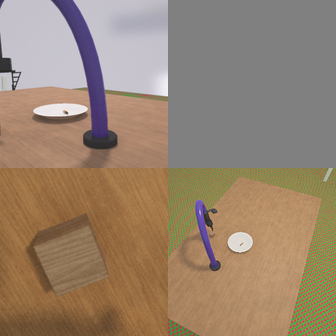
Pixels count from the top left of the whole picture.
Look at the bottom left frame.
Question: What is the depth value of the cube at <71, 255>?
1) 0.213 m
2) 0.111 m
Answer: 1

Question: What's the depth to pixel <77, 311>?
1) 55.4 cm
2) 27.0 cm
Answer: 2

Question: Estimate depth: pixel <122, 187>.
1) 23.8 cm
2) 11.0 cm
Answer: 1

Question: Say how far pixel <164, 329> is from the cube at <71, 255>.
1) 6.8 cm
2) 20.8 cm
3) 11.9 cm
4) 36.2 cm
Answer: 3

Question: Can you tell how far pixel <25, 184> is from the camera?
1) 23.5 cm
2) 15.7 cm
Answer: 1

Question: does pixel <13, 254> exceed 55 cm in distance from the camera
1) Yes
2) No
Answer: 2

